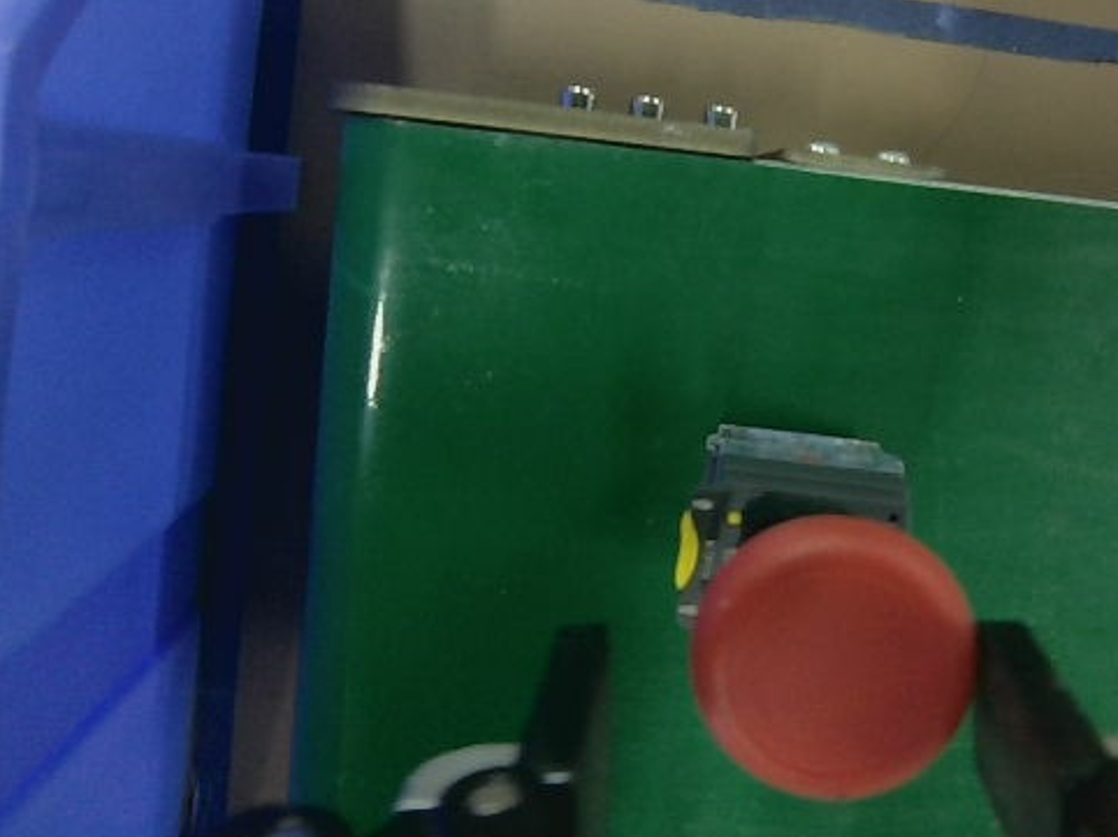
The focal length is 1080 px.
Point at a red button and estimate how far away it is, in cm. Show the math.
Location: (833, 638)
Opposite edges: (692, 657), (975, 657)
Apparent size = 975 - 692 = 283 px
Real size ~ 3.8 cm
Distance = focal length * real size / apparent size = 1080 * 3.8 / 283 = 14.5 cm
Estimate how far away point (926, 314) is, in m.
0.215
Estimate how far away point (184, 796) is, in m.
0.271
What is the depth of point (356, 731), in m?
0.209
